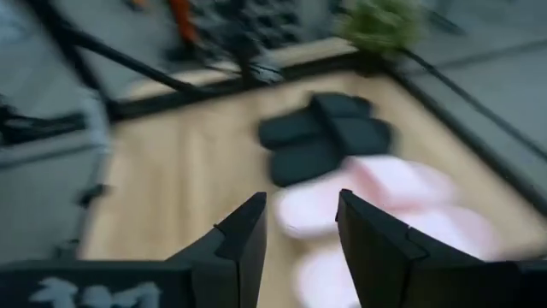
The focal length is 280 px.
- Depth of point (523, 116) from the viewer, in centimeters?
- The depth is 180.4 cm.
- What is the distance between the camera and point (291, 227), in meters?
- Roughly 0.377 m.
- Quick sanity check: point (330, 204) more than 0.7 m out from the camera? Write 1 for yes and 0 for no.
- 0
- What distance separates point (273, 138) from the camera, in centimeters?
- About 49.0 cm.
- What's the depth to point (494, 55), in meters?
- Maybe 2.320 m.
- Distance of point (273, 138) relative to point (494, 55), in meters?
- approx 2.738 m
